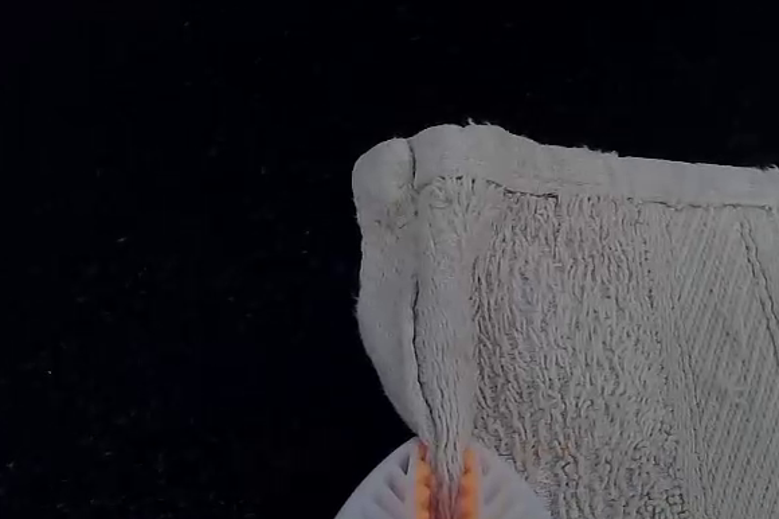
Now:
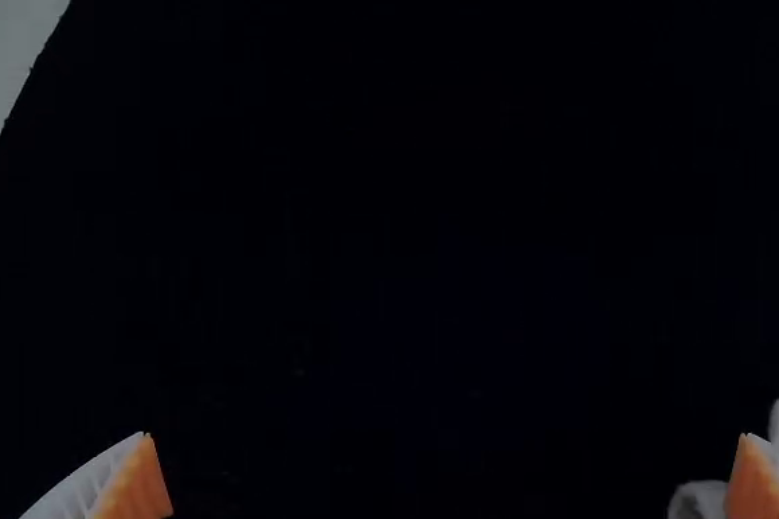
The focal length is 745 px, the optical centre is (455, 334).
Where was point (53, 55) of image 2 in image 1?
out of view
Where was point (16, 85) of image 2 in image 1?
out of view
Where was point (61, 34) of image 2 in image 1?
out of view
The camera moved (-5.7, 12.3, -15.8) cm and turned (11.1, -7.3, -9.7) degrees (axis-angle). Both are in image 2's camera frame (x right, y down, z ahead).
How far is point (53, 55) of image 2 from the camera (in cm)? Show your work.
In image 1: out of view, so can't triangulate
Estimated depth ≈ 27.9 cm
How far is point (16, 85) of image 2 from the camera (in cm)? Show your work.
In image 1: out of view, so can't triangulate
Estimated depth ≈ 29.2 cm
